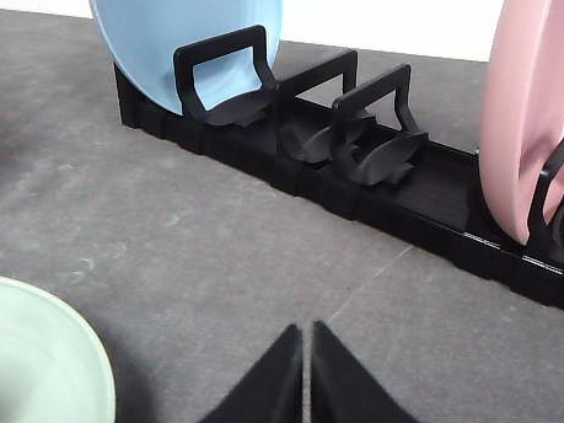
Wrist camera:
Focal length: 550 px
How far is the green plate near 36,370 from where the picture was taken?
Maybe 25.6 centimetres.
closest to cam between the surface at 417,153 and the surface at 547,360?
Closer: the surface at 547,360
Give me the range from the camera to the surface at 3,127.
47.8 centimetres, roughly.
Find the depth of the surface at 498,142.
Roughly 26.1 centimetres from the viewpoint.
I want to know how far the surface at 97,416 is from the camera.
It's roughly 22.7 centimetres from the lens.
What depth would a depth sensor at the camera report for the surface at 425,27?
Close to 67.1 centimetres.
